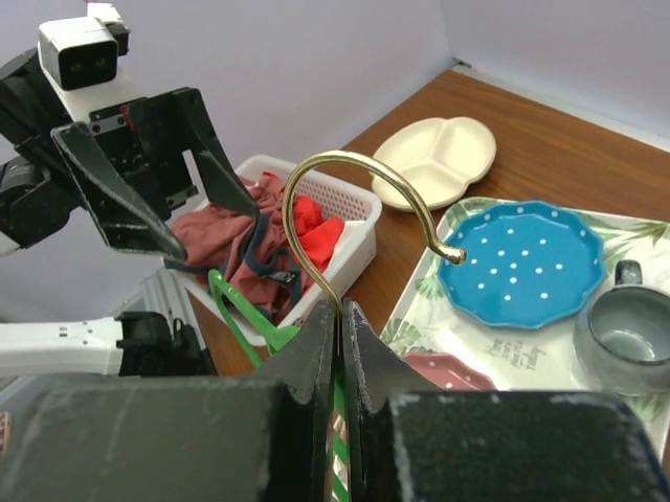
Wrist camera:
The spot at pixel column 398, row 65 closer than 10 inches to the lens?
No

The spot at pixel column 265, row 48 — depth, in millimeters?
I'd say 708 millimeters.

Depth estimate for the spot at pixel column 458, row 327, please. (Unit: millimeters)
I'd say 522 millimeters.

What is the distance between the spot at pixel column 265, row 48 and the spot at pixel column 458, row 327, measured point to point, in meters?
Straight line: 0.563 meters.

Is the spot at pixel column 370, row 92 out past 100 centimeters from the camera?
No

